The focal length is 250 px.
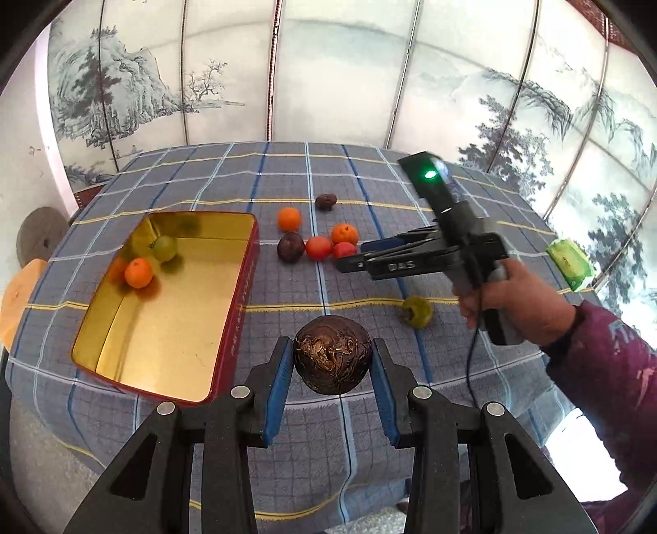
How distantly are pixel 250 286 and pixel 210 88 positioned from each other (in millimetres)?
1031

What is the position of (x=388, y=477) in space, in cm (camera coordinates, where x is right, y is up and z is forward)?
(5.2, -17.4, 16.5)

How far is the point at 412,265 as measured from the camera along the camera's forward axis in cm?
20.3

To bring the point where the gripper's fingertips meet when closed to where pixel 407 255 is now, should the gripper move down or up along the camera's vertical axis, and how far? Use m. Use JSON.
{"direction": "up", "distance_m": 0.053}

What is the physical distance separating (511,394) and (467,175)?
0.681 metres

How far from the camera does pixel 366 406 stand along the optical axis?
210 millimetres

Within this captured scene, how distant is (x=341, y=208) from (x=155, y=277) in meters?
0.312

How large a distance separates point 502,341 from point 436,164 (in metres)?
0.188

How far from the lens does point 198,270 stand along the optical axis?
0.296 meters

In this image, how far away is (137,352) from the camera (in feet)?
0.689

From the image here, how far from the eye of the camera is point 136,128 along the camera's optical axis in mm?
831

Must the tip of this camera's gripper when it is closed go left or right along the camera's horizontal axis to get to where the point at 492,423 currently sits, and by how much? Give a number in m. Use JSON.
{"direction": "right", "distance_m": 0.047}

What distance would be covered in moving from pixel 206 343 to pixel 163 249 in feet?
0.466

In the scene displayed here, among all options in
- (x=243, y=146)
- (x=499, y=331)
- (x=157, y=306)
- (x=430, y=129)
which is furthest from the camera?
(x=430, y=129)

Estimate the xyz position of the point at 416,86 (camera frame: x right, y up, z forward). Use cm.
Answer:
(34.6, 75.5, 73.9)

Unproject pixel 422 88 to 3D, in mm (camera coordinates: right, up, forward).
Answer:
(368, 748, 742)

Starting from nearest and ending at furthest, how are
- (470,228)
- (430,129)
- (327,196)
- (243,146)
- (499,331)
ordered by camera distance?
1. (470,228)
2. (499,331)
3. (327,196)
4. (243,146)
5. (430,129)

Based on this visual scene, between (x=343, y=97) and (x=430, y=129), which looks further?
(x=430, y=129)

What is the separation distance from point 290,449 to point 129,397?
0.172 metres

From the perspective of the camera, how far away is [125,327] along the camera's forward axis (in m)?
0.225

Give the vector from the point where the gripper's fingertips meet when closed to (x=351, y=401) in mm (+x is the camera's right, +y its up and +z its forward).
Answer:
(21, -79, 83)

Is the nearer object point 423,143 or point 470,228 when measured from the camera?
point 470,228

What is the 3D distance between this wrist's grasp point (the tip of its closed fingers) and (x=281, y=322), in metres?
0.144

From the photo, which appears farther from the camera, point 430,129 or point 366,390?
point 430,129

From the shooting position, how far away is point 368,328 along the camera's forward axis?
0.269 meters

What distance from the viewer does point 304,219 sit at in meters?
0.388

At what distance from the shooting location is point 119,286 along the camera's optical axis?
0.779 ft
